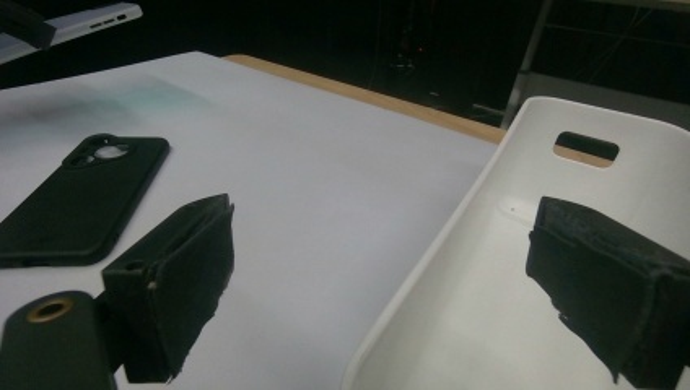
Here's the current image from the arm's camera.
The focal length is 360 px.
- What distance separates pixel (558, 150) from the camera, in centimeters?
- Approximately 43.5 centimeters.
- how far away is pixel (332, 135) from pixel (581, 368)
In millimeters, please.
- About 300 millimeters apart.
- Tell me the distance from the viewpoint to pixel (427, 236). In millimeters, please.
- Roughly 272 millimeters from the viewpoint.
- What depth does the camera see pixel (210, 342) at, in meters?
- The camera is 0.193 meters from pixel (210, 342).
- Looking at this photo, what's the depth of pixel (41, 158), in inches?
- Roughly 13.0 inches.
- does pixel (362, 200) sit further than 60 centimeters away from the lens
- no
